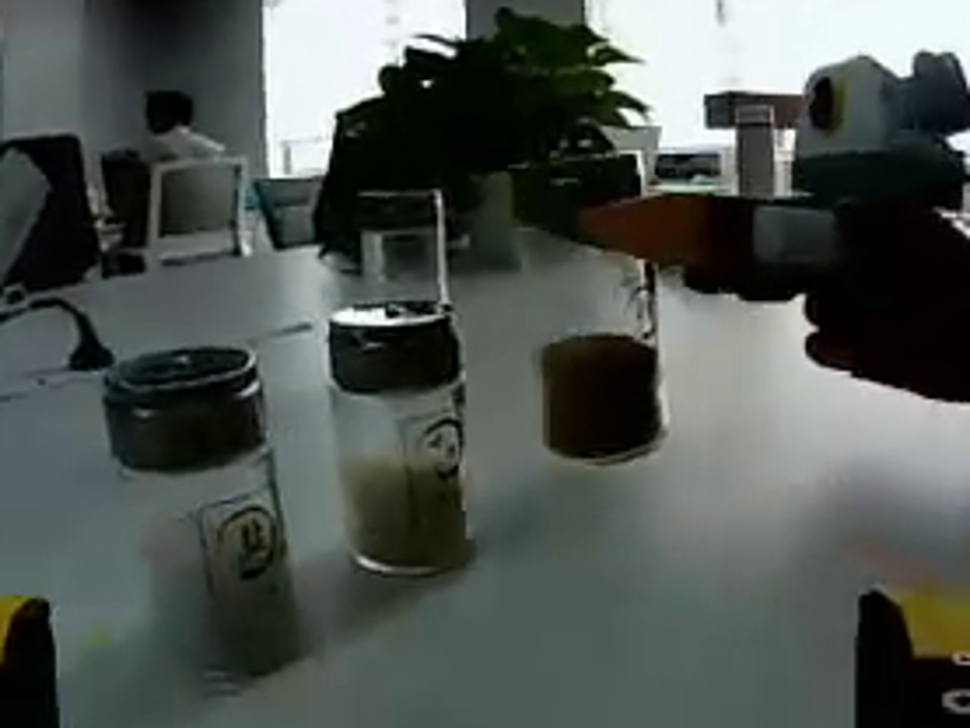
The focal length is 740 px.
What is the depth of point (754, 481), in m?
0.290
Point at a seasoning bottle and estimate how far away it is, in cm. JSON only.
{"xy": [393, 355], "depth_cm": 22.8}
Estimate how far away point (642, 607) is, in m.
0.210
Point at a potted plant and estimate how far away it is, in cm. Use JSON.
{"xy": [474, 110], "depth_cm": 100.7}
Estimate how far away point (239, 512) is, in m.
0.178
